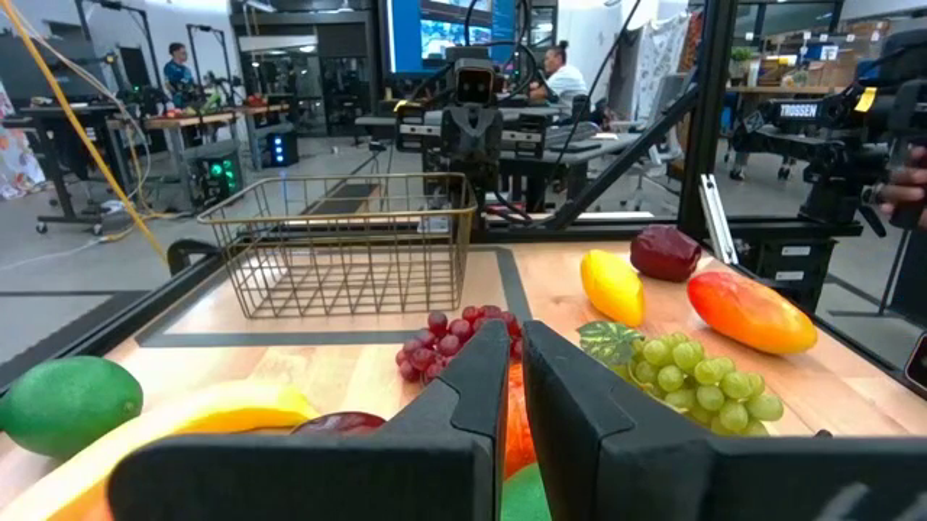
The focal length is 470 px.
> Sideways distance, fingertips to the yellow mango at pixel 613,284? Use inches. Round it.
6 in right to line up with the yellow mango at pixel 613,284.
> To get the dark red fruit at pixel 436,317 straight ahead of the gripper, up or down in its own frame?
To aim directly at the dark red fruit at pixel 436,317, the end effector must shift, in its own frame, down.
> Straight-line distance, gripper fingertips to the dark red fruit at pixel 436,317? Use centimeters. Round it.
Close to 31 cm.
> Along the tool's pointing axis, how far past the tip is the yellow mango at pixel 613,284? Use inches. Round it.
14 in ahead.
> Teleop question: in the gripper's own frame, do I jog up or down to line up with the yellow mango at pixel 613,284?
For pointing at the yellow mango at pixel 613,284, the required vertical shift in the end effector's frame is down.
